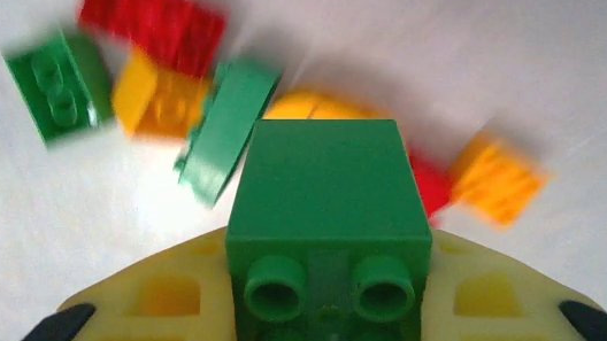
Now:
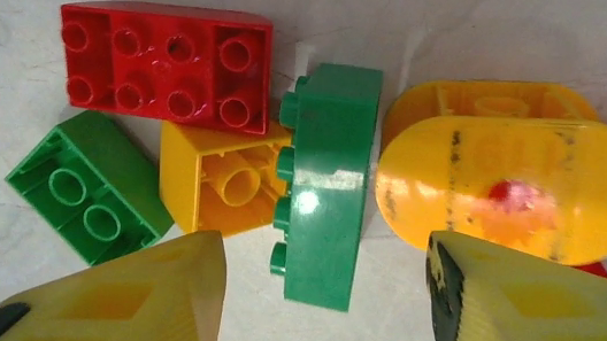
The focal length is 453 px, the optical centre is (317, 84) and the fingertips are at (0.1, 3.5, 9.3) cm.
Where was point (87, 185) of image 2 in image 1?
[64, 76]
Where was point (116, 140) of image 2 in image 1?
[90, 55]
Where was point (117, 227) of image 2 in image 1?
[75, 114]
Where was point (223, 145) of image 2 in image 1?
[172, 80]
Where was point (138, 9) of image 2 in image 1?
out of view
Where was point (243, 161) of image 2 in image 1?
[180, 96]
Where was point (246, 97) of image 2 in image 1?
[197, 55]
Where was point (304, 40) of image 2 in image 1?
[246, 27]
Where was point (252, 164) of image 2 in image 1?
[185, 100]
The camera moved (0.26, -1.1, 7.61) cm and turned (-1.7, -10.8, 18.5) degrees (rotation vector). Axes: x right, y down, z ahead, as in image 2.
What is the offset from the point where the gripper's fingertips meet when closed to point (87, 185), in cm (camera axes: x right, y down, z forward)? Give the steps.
Match in image 1: (64, 76)
Lens distortion: small
Corrected for the turn = (64, 76) rotated by (1.7, 10.8, -18.5) degrees = (173, 125)
Disparity in x = 173 − 87 = 86 px
Pixels from centre = 173 − 317 = -144 px
Depth = (focal length × move right − pixels from centre × move ahead) / disparity = (453 × 0.26 − (-144) × 7.61) / 86 = (117.78 − (-1095.84)) / 86 = 1213.62 / 86 = 14.1 cm
Right of the camera = (x − centre x) × depth / focal length = (87 − 317) × 14.1 / 453 = -7.2 cm
Down from the camera = (y − centre y) × depth / focal length = (185 − 84) × 14.1 / 453 = 3.1 cm
From the fingertips = (right, down, depth) − fingertips = (-7.2, 3.1, 14.1) − (0.1, 3.5, 9.3) = (-7.3, -0.4, 4.8) cm
Would the fingertips close on that exact spot? no
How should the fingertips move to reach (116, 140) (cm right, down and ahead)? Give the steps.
Match in image 1: (90, 55)
Lens distortion: small
Corrected for the turn = (90, 55) rotated by (1.7, 10.8, -18.5) degrees = (188, 100)
Disparity in x = 188 − 116 = 72 px
Pixels from centre = 188 − 317 = -129 px
Depth = (focal length × move right − pixels from centre × move ahead) / disparity = (453 × 0.26 − (-129) × 7.61) / 72 = (117.78 − (-981.69)) / 72 = 1099.47 / 72 = 15.3 cm
Right of the camera = (x − centre x) × depth / focal length = (116 − 317) × 15.3 / 453 = -6.8 cm
Down from the camera = (y − centre y) × depth / focal length = (140 − 84) × 15.3 / 453 = 1.9 cm
From the fingertips = (right, down, depth) − fingertips = (-6.8, 1.9, 15.3) − (0.1, 3.5, 9.3) = (-6.9, -1.6, 6.0) cm
Would the fingertips close on that exact spot? no
